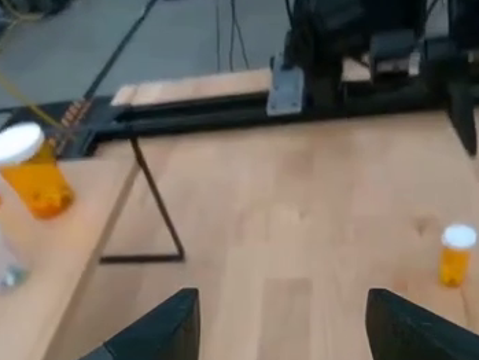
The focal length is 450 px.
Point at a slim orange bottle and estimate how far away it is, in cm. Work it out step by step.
Position in the image: (19, 151)
Endpoints: (4, 131), (62, 209)
Apparent size = √((62 - 4)² + (209 - 131)²) = 97 px
Physical size ≈ 7.3 cm
Distance = focal length · physical size / apparent size = 450 · 7.3 / 97 = 33.9 cm
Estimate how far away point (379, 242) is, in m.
0.469
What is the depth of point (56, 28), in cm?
363.3
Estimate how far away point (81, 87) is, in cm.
279.6
